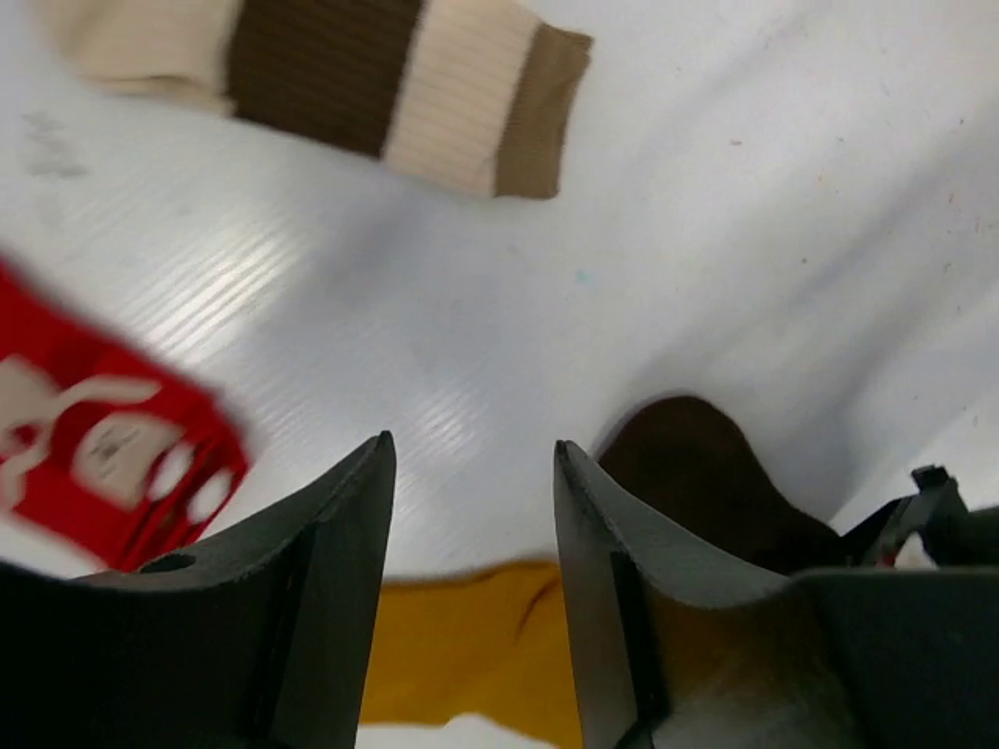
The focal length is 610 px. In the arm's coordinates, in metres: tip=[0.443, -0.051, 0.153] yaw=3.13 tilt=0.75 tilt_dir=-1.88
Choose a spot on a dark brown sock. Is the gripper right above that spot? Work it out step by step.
Dark brown sock: at (681, 456)
Going straight down, the gripper lands at: (409, 366)
Error right in the picture: about 0.143 m
Error up in the picture: about -0.052 m
Picture right, in the arm's axes = (cos(yaw), sin(yaw)) = (cos(3.13), sin(3.13)) = (-1.000, 0.012)
Picture up, in the arm's axes = (-sin(yaw), cos(yaw)) = (-0.012, -1.000)
Move = error right * picture right + error up * picture up = 0.143 * (-1.000, 0.012) + (-0.052) * (-0.012, -1.000) = (-0.142, 0.054) m
Target = tip + move = (0.443, -0.051) + (-0.142, 0.054) = (0.301, 0.003) m
Distance to move = sqrt((-0.142)^2 + 0.054^2) = 0.152 m
Lined up (within 0.02 m)? 0.152 >= 0.02, so no
